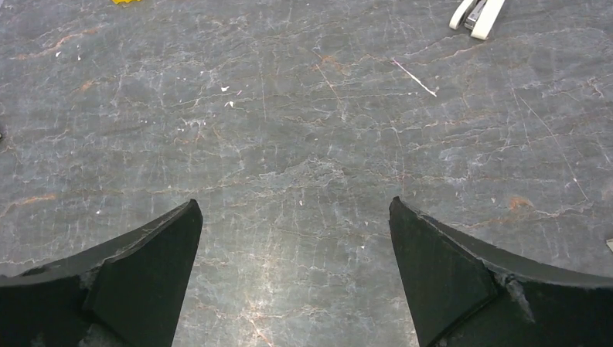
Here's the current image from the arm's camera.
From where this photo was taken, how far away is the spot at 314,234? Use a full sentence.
The spot at 314,234 appears at a camera distance of 35.3 centimeters.

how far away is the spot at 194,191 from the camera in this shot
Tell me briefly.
The depth of the spot at 194,191 is 39.7 centimeters.

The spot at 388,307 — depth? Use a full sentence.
The spot at 388,307 has a depth from the camera of 32.0 centimeters.

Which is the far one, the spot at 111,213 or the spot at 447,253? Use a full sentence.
Of the spot at 111,213 and the spot at 447,253, the more distant from the viewpoint is the spot at 111,213.

